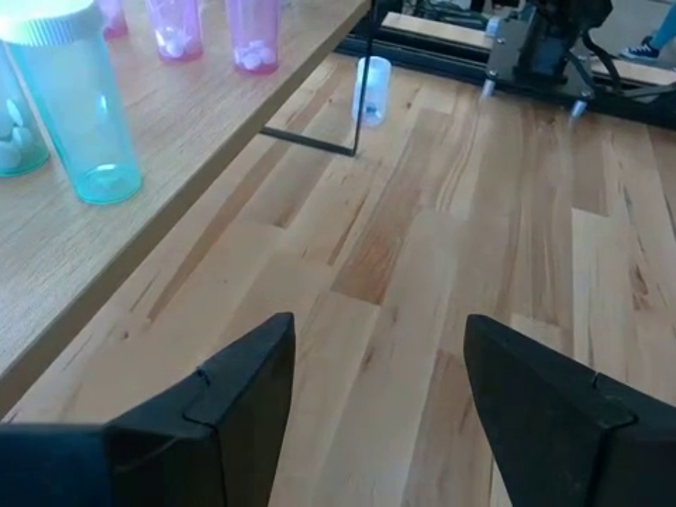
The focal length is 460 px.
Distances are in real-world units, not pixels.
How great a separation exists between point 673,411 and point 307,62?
237mm

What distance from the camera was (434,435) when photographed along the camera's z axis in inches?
10.11

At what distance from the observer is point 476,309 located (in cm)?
32.0

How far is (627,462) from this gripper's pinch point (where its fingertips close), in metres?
0.059

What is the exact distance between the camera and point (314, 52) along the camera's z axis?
25.8 cm

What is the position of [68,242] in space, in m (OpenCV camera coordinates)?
(-0.086, -0.003, 0.145)

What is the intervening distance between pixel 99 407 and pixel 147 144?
0.160 metres

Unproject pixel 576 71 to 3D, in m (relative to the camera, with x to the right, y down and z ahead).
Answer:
(0.282, -0.216, 0.531)

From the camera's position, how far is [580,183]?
0.429 meters

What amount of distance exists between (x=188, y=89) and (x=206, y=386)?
7.23 inches

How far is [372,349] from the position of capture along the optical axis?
292 mm

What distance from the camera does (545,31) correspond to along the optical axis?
1.644 ft

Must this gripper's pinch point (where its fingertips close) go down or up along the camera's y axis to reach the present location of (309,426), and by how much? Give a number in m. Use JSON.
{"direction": "down", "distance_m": 0.077}

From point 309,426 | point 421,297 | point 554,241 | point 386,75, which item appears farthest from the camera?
point 386,75

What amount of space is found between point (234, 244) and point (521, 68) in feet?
1.346

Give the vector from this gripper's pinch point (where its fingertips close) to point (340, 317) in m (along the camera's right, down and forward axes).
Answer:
(-0.011, 0.023, 0.199)

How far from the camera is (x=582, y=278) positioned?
34.6 cm

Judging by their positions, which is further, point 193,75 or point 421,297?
point 421,297

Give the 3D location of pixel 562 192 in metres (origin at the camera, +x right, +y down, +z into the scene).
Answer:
(0.208, -0.057, 0.417)

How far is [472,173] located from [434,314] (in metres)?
0.174

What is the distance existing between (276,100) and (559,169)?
329mm

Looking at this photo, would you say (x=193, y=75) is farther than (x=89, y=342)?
No

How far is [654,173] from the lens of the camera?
449 mm

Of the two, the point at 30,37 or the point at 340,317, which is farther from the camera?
the point at 340,317

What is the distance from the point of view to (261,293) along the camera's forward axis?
317 millimetres

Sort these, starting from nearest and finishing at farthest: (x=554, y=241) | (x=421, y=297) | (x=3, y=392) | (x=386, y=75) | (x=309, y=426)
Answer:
1. (x=3, y=392)
2. (x=309, y=426)
3. (x=421, y=297)
4. (x=554, y=241)
5. (x=386, y=75)

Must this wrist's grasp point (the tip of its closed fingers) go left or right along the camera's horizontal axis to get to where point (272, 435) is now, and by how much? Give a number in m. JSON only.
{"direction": "left", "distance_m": 0.024}
